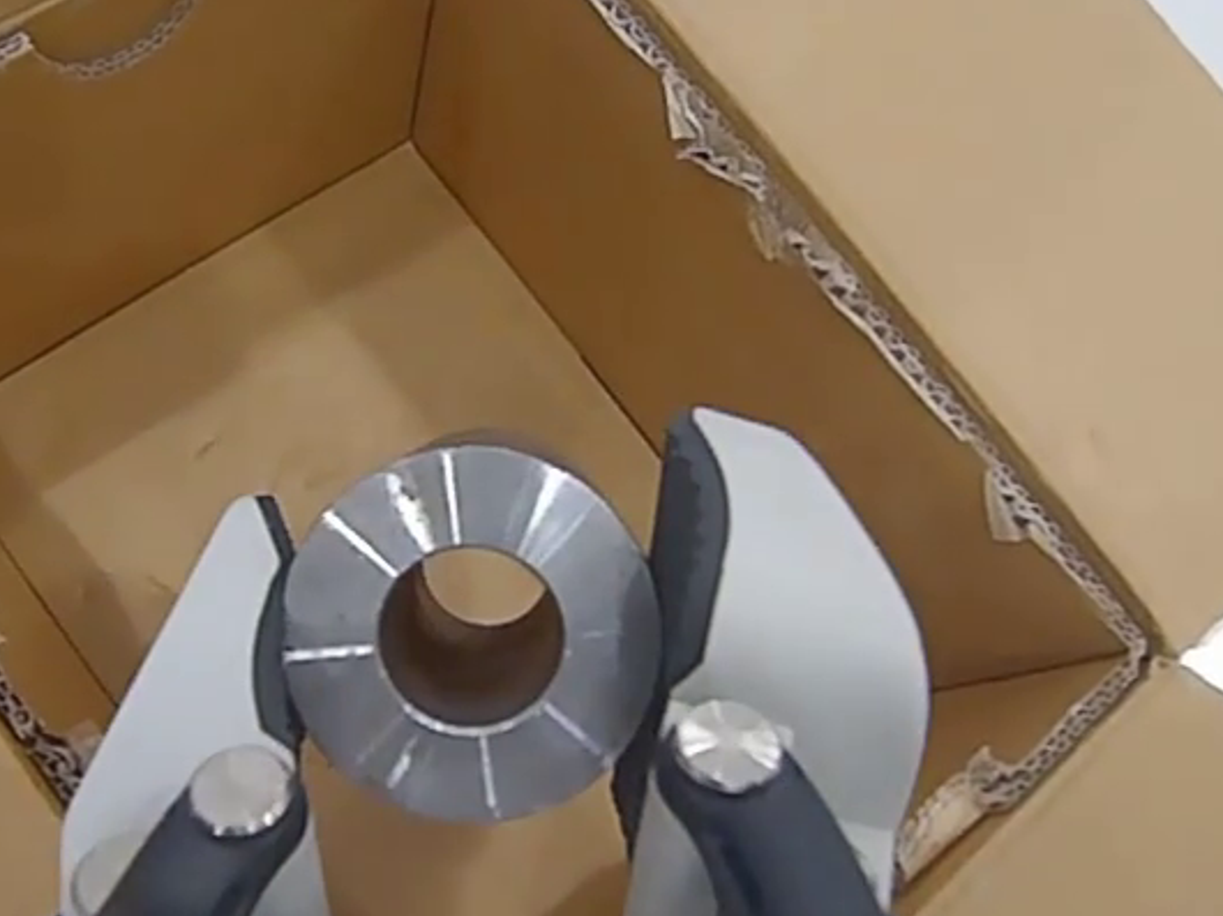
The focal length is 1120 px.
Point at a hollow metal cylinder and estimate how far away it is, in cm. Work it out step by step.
Position in the image: (492, 714)
Edges: (471, 444), (471, 820)
Size in the image = 820 - 444 = 376 px
Physical size ~ 3.8 cm
Depth = focal length * physical size / size in the image = 1120 * 3.8 / 376 = 11.3 cm
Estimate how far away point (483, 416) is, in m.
0.429
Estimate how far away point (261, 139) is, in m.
0.385
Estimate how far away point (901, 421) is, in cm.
30.9
